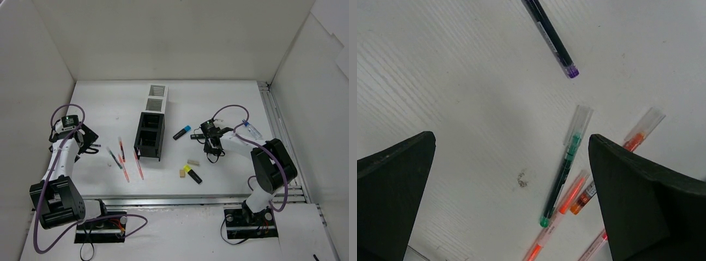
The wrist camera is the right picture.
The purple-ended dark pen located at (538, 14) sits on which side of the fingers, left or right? right
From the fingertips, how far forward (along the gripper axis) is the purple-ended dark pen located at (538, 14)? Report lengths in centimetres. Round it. 11
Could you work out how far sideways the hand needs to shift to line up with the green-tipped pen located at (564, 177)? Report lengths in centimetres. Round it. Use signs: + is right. +5
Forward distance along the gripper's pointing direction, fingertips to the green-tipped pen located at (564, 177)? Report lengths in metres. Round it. 0.03
